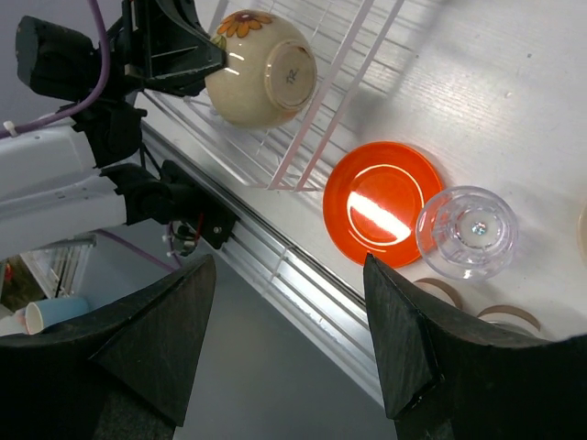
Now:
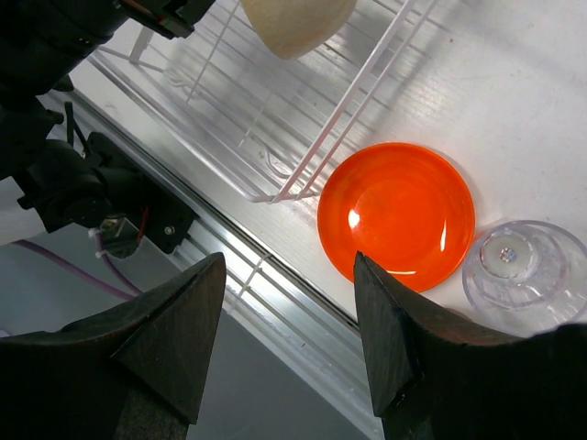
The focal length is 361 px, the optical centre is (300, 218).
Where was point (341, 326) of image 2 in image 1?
[352, 304]
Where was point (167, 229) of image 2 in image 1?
[215, 229]
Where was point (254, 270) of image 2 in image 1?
[281, 259]
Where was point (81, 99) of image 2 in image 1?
[156, 135]
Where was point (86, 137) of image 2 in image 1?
[160, 164]
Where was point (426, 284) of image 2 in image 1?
[411, 258]
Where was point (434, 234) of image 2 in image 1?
[415, 215]
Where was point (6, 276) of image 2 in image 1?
[109, 278]
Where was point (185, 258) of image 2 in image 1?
[230, 253]
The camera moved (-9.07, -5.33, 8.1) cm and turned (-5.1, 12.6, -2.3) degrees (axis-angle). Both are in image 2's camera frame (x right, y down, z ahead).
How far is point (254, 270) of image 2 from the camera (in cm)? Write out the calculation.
Match in image 1: (281, 259)
Lens distortion: small
With the camera's turn undone = (281, 259) rotated by (5.1, -12.6, 2.3) degrees = (198, 225)
Parallax in x = 198 - 254 = -56 px
Pixels from centre = 198 - 300 = -102 px
Depth = (focal length * move right - pixels from centre * move ahead) / parallax = (361 * (-9.07) - (-102) * 8.1) / (-56) = (-3274.27 - (-826.2)) / (-56) = -2448.07 / (-56) = 43.7 cm
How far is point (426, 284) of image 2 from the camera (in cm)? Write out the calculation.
Match in image 1: (411, 258)
Lens distortion: small
With the camera's turn undone = (411, 258) rotated by (5.1, -12.6, 2.3) degrees = (327, 227)
Parallax in x = 327 - 426 = -99 px
Pixels from centre = 327 - 300 = 27 px
Depth = (focal length * move right - pixels from centre * move ahead) / parallax = (361 * (-9.07) - 27 * 8.1) / (-99) = (-3274.27 - 218.7) / (-99) = -3492.97 / (-99) = 35.3 cm
